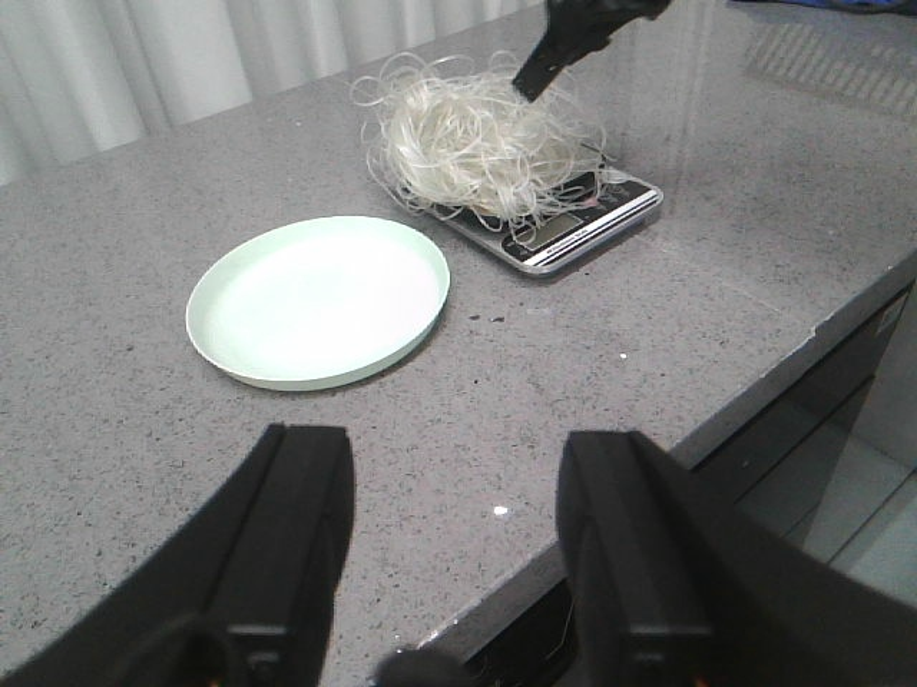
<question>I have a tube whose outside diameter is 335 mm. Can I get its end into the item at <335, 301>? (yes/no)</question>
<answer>No.</answer>
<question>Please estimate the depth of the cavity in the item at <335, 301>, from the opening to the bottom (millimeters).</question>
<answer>15 mm.</answer>
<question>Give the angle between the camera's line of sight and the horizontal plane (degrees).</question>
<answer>42 deg.</answer>
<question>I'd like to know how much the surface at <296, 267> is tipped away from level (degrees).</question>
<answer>2 deg.</answer>
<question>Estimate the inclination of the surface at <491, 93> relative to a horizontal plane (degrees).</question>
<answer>14 deg.</answer>
